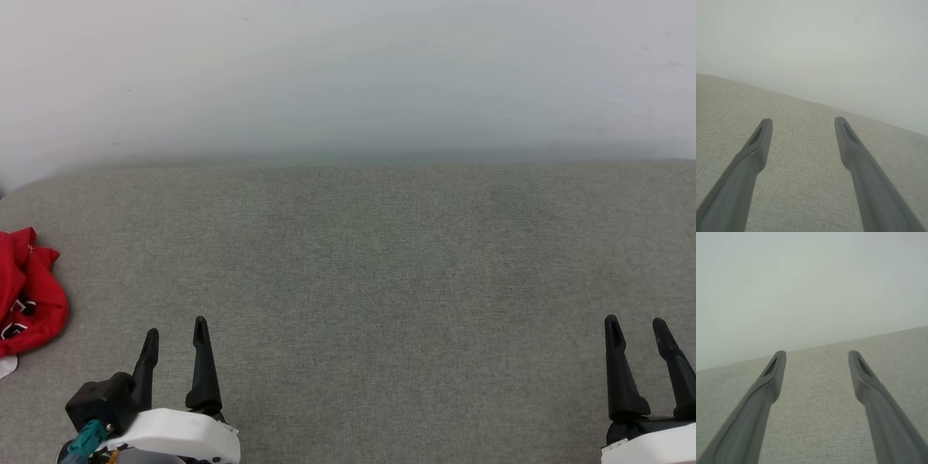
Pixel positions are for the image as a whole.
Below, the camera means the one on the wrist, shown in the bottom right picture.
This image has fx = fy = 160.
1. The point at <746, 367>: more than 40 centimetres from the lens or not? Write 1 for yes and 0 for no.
1
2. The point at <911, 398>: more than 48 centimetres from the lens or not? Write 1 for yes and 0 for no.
0
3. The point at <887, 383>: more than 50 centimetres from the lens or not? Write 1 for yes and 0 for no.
0
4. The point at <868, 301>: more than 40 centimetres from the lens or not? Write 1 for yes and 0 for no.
1
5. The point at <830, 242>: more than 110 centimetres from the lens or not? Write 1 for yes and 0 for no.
0
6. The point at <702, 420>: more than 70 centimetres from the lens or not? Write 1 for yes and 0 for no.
0
